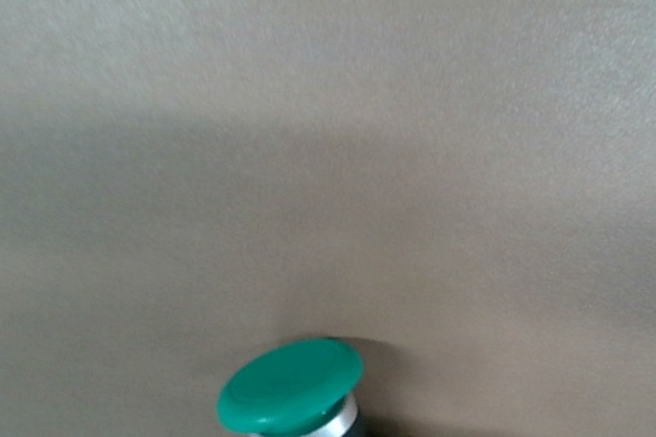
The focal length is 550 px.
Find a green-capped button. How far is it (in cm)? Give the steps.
Pixel: (281, 395)
Edge pixels: (223, 424), (358, 357)
Size in pixels = sqrt((358 - 223)^2 + (424 - 357)^2) = 151 px
Actual size: about 3.8 cm
Distance = focal length * actual size / size in pixels = 550 * 3.8 / 151 = 13.8 cm
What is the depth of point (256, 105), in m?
0.136
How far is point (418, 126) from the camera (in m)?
0.135
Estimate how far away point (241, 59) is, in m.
0.133
